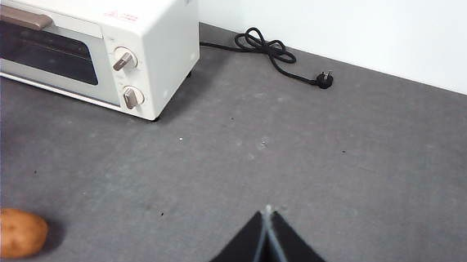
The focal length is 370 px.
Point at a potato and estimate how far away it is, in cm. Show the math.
Location: (24, 229)
Edges: (24, 211), (24, 256)
Size in the image = 256 − 211 = 45 px
Actual size ≈ 5.7 cm
Depth = focal length × actual size ÷ size in the image = 370 × 5.7 ÷ 45 = 46.9 cm
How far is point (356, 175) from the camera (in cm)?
66.6
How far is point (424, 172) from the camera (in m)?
0.692
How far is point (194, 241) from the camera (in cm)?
54.4
